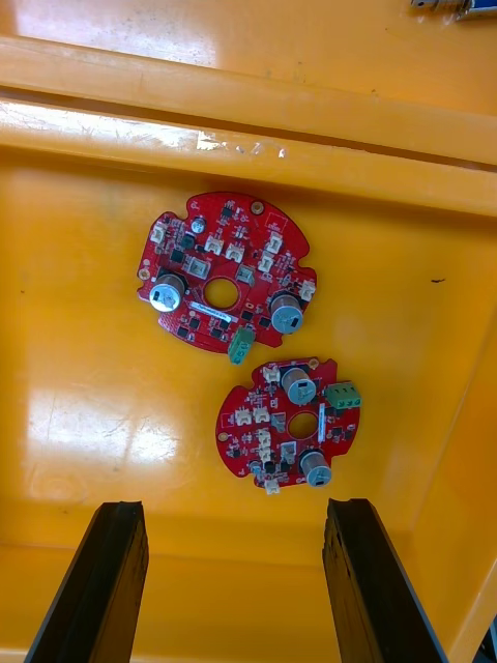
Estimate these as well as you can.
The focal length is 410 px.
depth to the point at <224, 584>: 29 cm
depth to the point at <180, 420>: 26 cm
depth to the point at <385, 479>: 28 cm
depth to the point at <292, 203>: 21 cm
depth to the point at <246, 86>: 15 cm
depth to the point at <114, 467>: 27 cm
